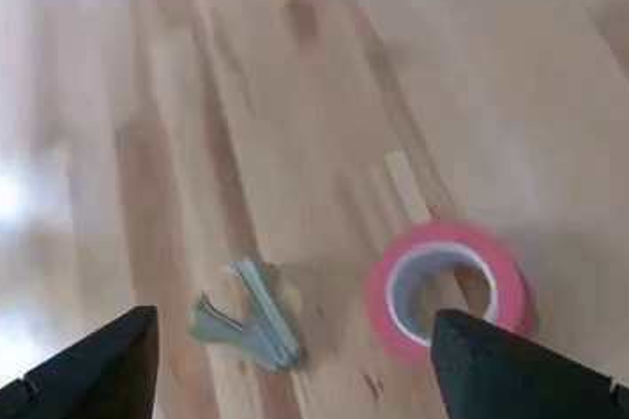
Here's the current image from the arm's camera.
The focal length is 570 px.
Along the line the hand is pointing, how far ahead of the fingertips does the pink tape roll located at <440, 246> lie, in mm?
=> 121
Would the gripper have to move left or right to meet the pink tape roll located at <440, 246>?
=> right
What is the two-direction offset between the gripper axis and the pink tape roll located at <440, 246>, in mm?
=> right by 68, down by 24
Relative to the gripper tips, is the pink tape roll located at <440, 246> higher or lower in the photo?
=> higher
